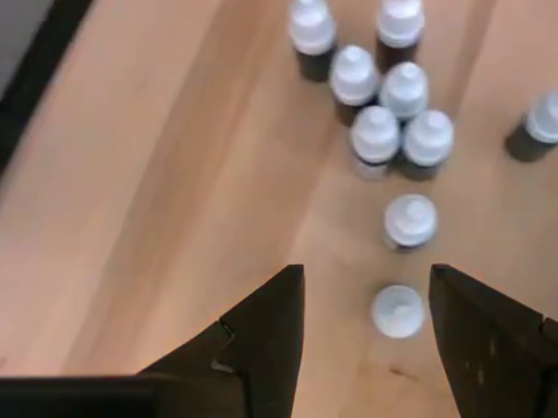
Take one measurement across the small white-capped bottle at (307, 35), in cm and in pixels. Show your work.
Real size ≈ 1.7 cm
Endpoints: (291, 37), (334, 32)
Size in the image = √((334 - 291)² + (37 - 32)²) = 43 px
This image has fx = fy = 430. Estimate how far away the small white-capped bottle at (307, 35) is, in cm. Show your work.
Depth = focal length × real size / size in the image = 430 × 1.7 / 43 = 17.0 cm
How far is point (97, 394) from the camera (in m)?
0.03
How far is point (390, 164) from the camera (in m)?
0.18
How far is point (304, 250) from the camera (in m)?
0.18
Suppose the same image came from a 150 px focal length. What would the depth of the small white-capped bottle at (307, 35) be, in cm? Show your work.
Depth = focal length × real size / size in the image = 150 × 1.7 / 43 = 5.9 cm
